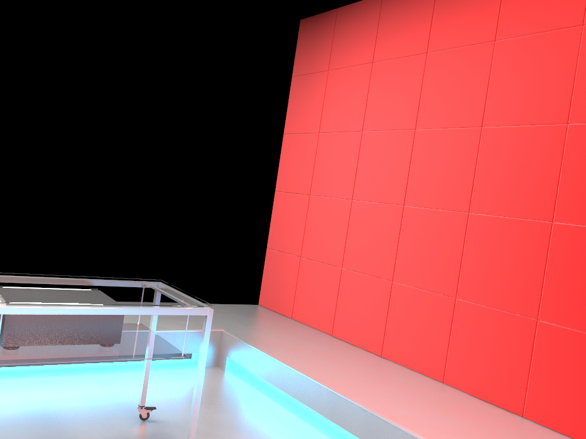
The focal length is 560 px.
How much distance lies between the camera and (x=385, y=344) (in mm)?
3633

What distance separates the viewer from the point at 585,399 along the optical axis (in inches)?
103

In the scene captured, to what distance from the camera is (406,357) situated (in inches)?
137

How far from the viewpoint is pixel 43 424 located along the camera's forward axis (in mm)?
2497

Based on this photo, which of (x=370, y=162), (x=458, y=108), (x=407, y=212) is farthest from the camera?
(x=370, y=162)

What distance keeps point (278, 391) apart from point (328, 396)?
2.24 ft

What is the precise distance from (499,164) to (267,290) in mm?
2327

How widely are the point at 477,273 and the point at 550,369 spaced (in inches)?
24.5

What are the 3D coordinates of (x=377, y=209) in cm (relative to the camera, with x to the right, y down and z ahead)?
(58, -7, 382)

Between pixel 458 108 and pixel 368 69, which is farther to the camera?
pixel 368 69

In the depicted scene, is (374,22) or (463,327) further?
(374,22)

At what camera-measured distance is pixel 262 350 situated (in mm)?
3354

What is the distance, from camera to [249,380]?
140 inches

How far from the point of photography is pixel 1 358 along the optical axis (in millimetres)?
1883

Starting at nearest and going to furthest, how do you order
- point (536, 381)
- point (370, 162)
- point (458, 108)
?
point (536, 381)
point (458, 108)
point (370, 162)

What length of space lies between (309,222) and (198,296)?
108cm

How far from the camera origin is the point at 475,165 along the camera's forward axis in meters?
3.23

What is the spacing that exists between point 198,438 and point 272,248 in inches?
91.1

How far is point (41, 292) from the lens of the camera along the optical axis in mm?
2027

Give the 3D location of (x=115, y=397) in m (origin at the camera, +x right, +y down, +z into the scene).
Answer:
(-0.94, 0.94, 2.94)

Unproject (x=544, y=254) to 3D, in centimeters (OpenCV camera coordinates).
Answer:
(127, 18, 284)

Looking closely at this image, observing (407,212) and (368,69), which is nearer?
(407,212)

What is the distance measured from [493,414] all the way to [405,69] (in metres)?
2.21
